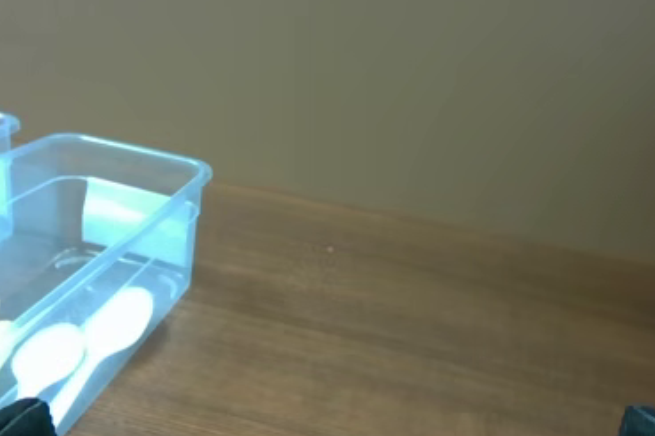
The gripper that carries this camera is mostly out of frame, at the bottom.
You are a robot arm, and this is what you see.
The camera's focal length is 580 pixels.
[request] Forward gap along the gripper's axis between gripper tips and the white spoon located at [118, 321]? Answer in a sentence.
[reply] The approach-axis offset between the TCP and the white spoon located at [118, 321] is 0.243 meters.
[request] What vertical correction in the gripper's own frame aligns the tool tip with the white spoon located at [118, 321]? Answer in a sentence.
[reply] The up/down move of the end effector in its own frame that lines it up with the white spoon located at [118, 321] is 0.147 meters down.
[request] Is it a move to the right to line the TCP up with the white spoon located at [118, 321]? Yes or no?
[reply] no
